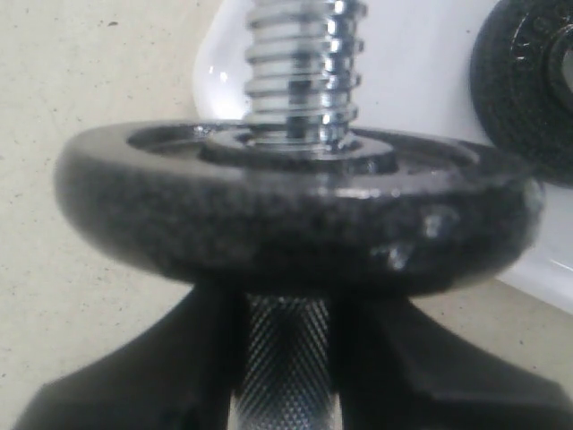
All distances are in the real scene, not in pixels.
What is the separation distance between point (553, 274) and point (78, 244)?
0.634ft

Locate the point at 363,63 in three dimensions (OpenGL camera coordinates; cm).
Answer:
(3.4, 5.7, -19.0)

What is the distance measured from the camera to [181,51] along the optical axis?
0.612 feet

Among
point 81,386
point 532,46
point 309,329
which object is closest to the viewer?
point 81,386

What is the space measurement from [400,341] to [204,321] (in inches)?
1.41

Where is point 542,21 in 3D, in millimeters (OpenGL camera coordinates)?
(93, 63, -161)

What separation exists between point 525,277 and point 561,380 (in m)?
0.042

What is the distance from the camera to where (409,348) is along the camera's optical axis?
0.072m

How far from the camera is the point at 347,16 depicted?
0.303ft

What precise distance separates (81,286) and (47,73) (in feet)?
0.296

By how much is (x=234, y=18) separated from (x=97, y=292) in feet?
0.414

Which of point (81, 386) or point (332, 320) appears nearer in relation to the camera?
point (81, 386)

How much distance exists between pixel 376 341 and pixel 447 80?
0.458 feet

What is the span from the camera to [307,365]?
0.097 m

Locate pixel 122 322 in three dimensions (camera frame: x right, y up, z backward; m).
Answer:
(-0.066, -0.051, -0.180)

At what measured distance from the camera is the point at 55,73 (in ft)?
0.615

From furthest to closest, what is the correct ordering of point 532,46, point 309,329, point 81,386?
point 532,46, point 309,329, point 81,386

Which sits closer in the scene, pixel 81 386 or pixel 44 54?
pixel 81 386

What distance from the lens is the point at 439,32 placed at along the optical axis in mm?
188

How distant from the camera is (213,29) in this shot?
0.605 ft

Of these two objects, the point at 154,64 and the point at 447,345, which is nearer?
the point at 447,345

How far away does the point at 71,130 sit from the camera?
0.606ft

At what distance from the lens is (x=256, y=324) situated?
96 millimetres
